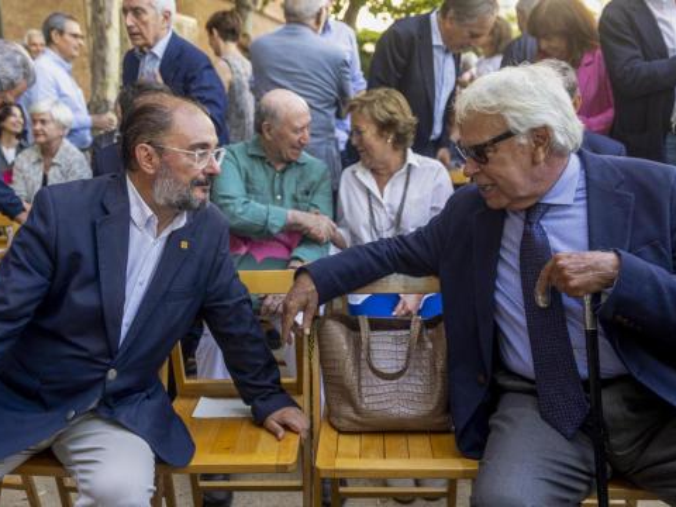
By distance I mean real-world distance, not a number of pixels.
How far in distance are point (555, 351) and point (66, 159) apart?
4.08m

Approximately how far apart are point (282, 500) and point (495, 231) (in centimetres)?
152

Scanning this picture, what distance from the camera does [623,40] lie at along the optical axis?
377 cm

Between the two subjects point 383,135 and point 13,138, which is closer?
point 383,135

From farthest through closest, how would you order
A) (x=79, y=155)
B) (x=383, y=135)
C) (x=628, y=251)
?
(x=79, y=155), (x=383, y=135), (x=628, y=251)

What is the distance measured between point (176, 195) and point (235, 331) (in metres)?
0.48

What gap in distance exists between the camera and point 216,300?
2521mm

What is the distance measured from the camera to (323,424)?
2617mm

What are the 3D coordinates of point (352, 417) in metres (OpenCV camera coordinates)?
(0.05, 0.52, 2.55)

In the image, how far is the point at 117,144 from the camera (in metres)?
3.71

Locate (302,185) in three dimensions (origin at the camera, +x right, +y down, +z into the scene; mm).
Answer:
(-170, -324, 3772)

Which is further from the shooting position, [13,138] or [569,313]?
[13,138]

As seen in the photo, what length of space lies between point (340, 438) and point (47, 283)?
1014 mm

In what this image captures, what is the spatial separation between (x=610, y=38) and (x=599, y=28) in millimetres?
75

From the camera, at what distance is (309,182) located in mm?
3789

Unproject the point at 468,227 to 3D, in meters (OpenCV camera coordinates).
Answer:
(0.40, -0.08, 2.48)

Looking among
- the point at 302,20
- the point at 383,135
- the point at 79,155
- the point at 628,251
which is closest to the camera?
the point at 628,251

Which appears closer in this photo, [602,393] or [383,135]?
[602,393]

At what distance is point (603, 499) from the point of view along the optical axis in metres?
2.07

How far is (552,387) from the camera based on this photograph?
2.25 m

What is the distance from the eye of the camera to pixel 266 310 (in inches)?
120

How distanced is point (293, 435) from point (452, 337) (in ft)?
1.90

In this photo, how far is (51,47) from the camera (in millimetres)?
6773
